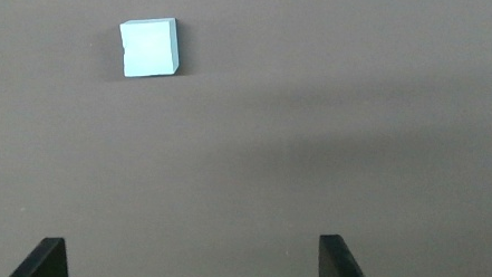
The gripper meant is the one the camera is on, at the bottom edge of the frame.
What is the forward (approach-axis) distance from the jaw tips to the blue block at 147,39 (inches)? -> About 13.7 in.
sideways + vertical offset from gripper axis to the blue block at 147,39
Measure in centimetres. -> Left by 7.6 cm and up by 10.3 cm.
